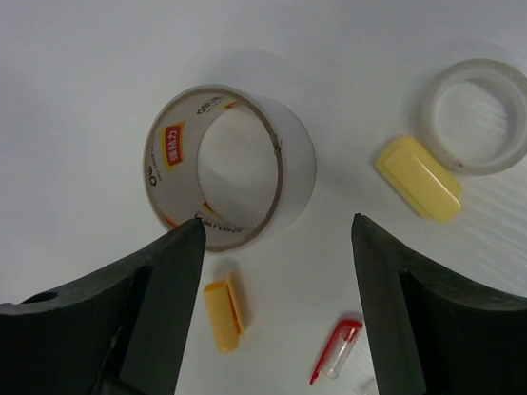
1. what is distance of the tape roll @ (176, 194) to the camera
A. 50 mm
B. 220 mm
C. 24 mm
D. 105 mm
B.
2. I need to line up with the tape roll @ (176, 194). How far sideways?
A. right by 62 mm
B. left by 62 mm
B.
